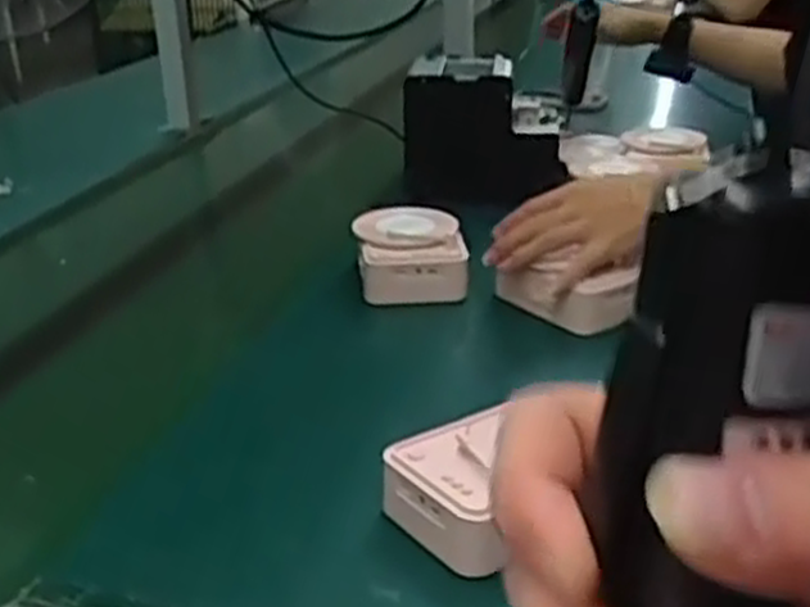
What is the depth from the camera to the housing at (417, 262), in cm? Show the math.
Edge pixels: (357, 257), (469, 257)
Physical size parallel to the image plane: about 10.8 cm
Apparent size = 469 - 357 = 112 px
Focal length: about 1020 px
Distance = focal length * physical size / apparent size = 1020 * 10.8 / 112 = 98.4 cm
